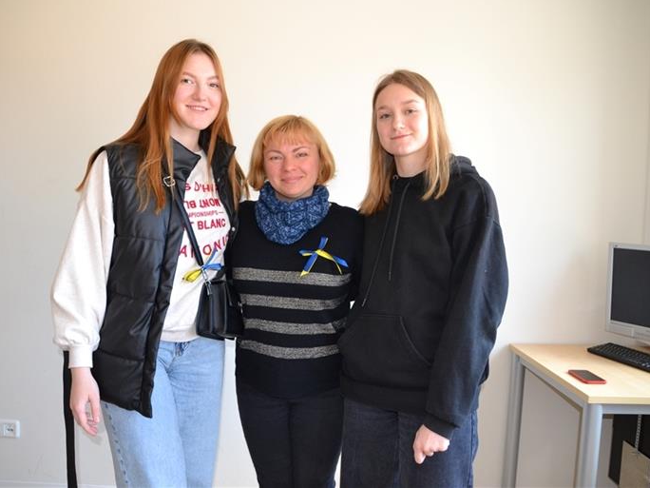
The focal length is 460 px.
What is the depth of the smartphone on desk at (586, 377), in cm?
181.2
